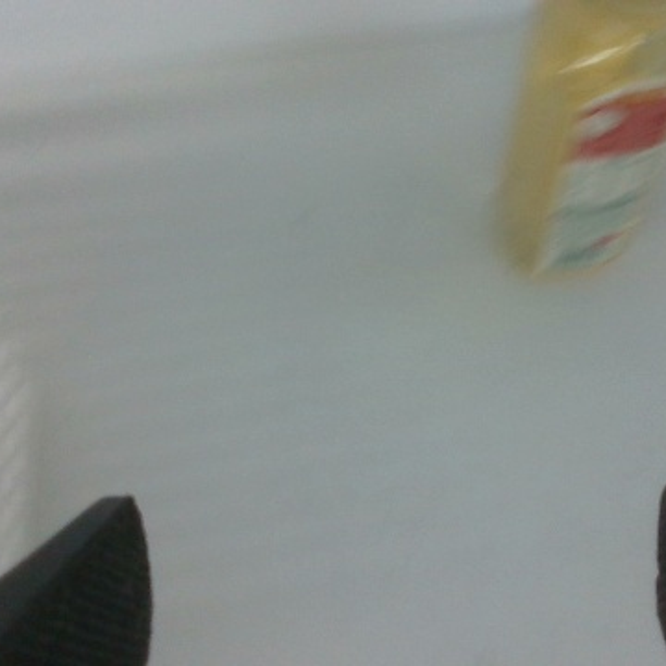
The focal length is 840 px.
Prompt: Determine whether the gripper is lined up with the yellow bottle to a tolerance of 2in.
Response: no

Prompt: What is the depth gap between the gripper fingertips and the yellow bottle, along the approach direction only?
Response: approximately 8.5in

